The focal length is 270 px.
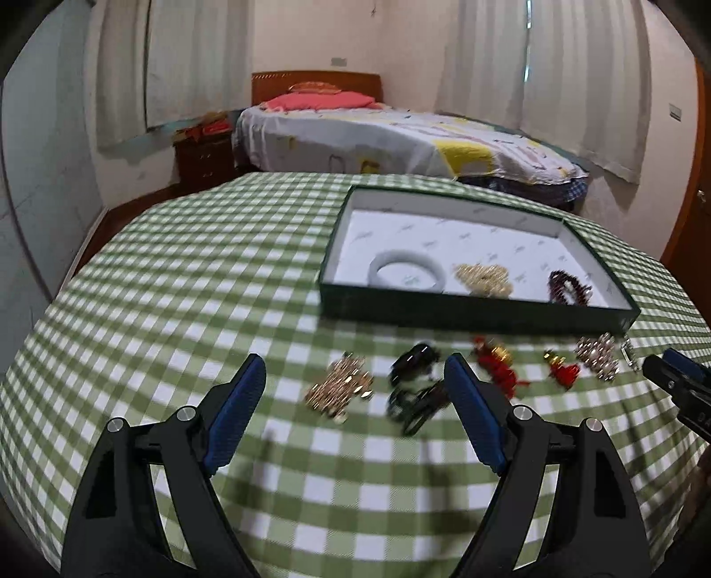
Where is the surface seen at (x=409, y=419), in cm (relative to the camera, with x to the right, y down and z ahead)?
(3.0, 7.5, 14.0)

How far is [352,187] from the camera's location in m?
0.343

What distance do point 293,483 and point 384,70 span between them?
10.489 feet

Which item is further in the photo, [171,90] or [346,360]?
[171,90]

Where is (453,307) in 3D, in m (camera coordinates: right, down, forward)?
(0.069, 0.015, 0.186)

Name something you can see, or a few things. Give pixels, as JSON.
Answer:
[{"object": "gold bracelet", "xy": [339, 389]}]

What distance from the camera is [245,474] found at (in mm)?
112

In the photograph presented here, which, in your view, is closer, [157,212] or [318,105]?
[157,212]

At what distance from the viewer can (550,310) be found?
17.7cm

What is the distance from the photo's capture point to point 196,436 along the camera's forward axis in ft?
0.206

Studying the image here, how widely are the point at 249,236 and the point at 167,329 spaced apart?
0.154 m

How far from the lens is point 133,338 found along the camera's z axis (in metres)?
0.174

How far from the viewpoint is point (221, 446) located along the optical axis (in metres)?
0.066

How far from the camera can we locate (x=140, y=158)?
1556 mm

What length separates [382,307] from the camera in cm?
19.3

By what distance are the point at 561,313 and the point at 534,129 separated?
72.53 inches

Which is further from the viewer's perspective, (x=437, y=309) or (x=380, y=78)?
(x=380, y=78)

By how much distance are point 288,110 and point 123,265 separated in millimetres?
1871
